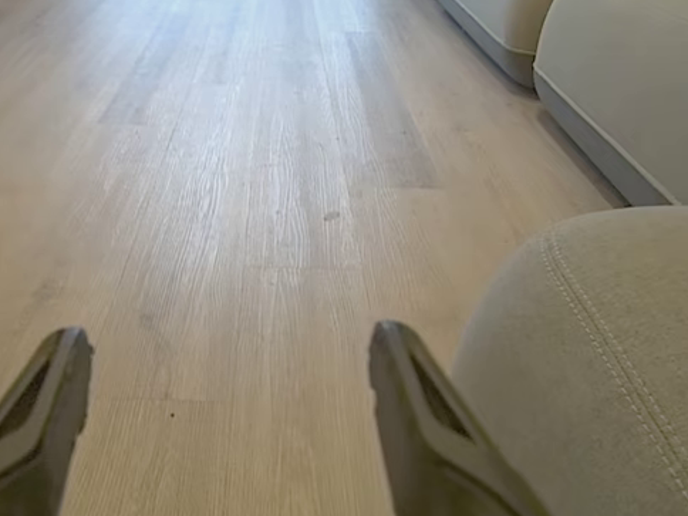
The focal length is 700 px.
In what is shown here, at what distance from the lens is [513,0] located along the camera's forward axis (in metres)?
1.777

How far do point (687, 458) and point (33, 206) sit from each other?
1128mm

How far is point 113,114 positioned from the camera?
160.6cm

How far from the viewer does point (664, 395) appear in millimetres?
357

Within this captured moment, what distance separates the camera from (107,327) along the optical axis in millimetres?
915

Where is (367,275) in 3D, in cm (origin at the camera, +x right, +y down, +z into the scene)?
(3.2, 2.6, 107.8)

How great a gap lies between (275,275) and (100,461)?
0.415 m

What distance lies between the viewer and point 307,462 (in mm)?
755

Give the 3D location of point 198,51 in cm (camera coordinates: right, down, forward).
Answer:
(-44.3, -63.0, 209.0)

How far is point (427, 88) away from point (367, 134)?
0.362 m

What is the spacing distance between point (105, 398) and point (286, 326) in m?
0.262

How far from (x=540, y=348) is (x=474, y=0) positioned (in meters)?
1.844

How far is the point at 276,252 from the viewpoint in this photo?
1.120 meters

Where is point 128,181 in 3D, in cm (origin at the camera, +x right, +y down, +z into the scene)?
(-41.1, -14.6, 129.8)

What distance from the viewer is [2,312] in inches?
36.65

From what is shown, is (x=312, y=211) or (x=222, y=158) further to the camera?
(x=222, y=158)

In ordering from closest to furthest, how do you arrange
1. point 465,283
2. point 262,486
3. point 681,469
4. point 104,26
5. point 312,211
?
point 681,469 → point 262,486 → point 465,283 → point 312,211 → point 104,26

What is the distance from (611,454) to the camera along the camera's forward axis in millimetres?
358

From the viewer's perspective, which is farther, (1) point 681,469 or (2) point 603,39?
(2) point 603,39

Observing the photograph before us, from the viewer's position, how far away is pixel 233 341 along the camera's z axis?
920 mm

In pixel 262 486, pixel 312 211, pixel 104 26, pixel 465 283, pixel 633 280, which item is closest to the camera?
pixel 633 280

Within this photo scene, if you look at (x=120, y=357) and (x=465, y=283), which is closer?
(x=120, y=357)

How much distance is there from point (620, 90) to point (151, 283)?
0.848 meters
